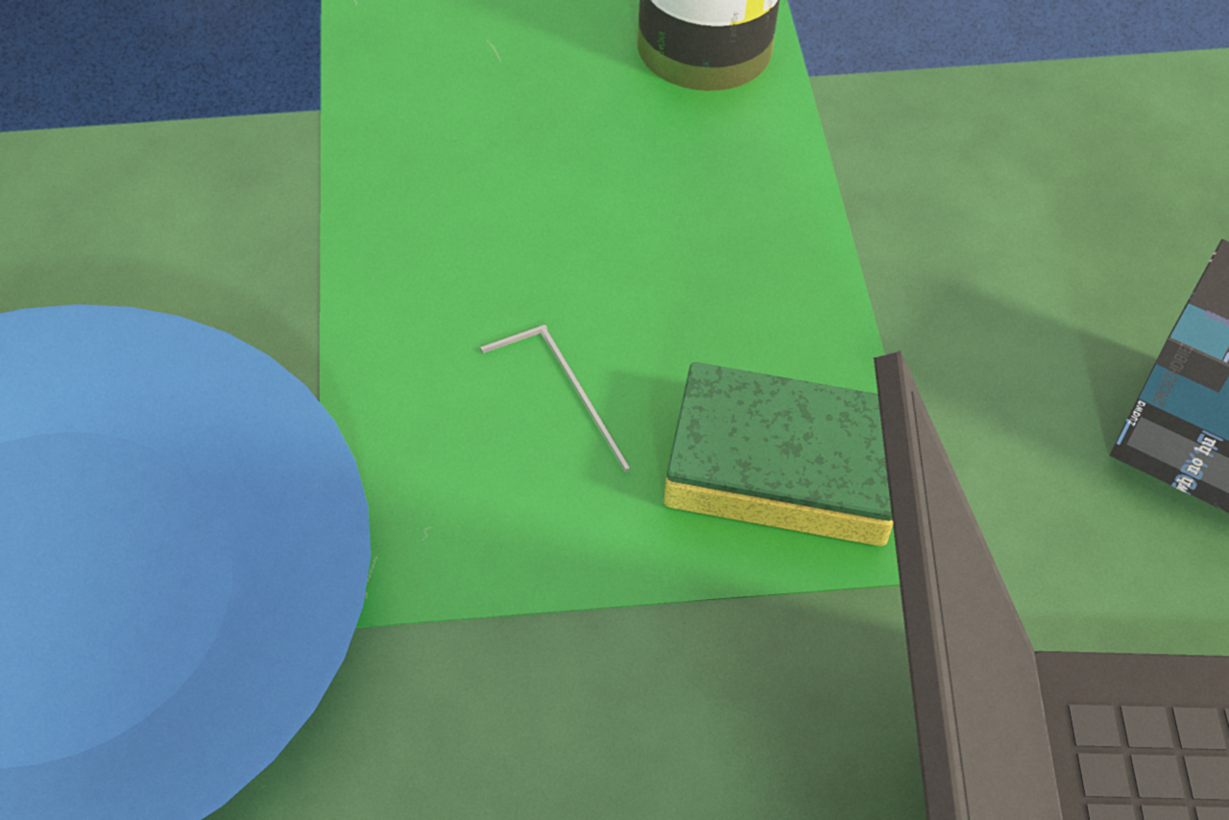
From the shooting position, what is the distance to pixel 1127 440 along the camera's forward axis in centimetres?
63.7

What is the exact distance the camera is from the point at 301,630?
0.570m

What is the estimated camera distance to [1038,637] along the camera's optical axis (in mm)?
596

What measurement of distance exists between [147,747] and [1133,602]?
37.4 centimetres

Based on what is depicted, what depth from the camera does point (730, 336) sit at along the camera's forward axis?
681mm

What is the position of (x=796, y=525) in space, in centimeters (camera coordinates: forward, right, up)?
(61.6, 7.2, -4.6)

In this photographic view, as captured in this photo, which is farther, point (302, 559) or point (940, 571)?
point (302, 559)

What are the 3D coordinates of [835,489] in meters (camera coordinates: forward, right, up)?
(0.603, 0.086, -0.031)

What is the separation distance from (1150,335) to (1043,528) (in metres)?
0.122

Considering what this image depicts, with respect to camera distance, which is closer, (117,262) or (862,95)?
(117,262)

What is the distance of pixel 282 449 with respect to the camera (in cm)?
61.9

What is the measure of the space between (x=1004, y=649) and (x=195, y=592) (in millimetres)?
298

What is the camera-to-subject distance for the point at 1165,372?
60.0 cm

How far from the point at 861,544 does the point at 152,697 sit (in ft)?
0.904

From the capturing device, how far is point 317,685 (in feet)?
1.806

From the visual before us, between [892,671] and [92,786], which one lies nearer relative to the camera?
[92,786]

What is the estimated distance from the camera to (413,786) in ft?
1.807
